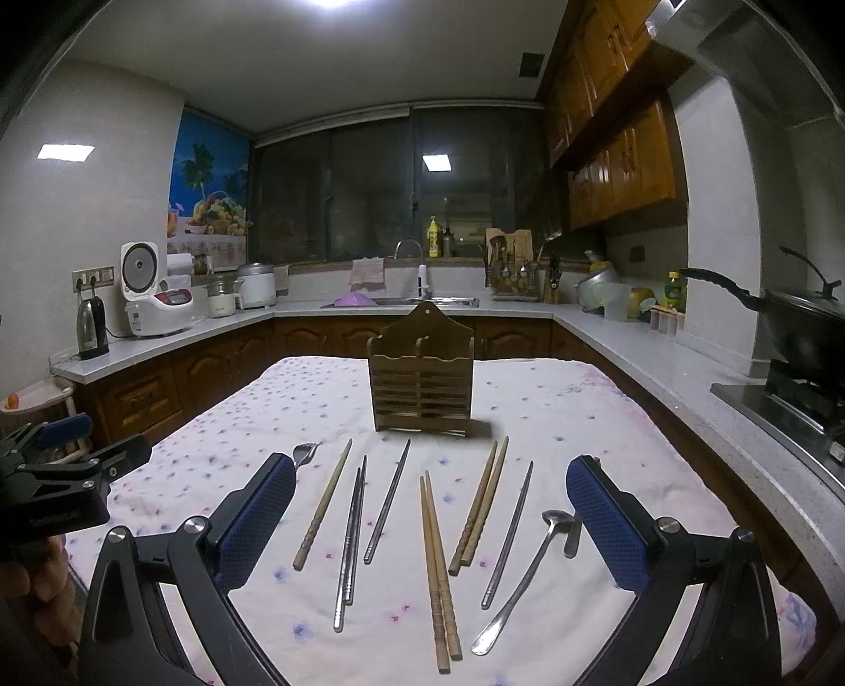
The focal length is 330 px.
Planning a pinch grasp on the slatted wooden utensil holder at (421, 370): how wide is it in m?
=> 0.144m
Range to the fork at (305, 454) in m?
=> 0.392m
Tell me how far it is between the long-handled metal spoon at (492, 631) and the bench at (528, 380). Answer in m.
=> 0.547m
I want the one farther from the camera, the single wooden chopstick at (322, 507) or the slatted wooden utensil holder at (421, 370).
=> the slatted wooden utensil holder
